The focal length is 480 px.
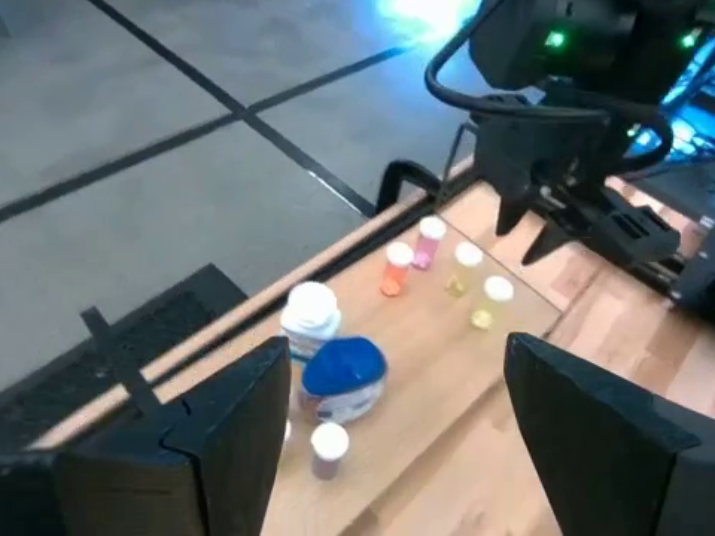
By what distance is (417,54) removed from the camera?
2.784 m

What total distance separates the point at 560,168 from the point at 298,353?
26.8 centimetres

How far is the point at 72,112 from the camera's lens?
2.097 metres

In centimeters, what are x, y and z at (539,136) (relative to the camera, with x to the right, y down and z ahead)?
(11.6, -8.4, 30.7)

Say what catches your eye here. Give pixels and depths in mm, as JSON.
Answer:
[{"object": "white bottle", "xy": [312, 310], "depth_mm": 403}, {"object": "rounded blue bottle", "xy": [347, 369], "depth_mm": 369}]

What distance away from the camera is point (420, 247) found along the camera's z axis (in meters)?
0.543

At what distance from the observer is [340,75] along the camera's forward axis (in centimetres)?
254.3

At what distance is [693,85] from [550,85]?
2.660 metres

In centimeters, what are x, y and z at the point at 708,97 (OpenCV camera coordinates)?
(177.8, -86.4, 244.4)

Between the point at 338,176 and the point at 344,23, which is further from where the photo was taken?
the point at 344,23

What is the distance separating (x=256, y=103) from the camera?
2297mm

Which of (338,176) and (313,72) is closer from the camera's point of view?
(338,176)

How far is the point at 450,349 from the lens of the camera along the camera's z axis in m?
0.497

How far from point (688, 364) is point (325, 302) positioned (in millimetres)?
465

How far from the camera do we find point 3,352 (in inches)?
53.59

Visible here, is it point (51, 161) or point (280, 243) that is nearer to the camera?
point (280, 243)

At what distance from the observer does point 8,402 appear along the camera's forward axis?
71.3 centimetres

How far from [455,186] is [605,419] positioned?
675 millimetres
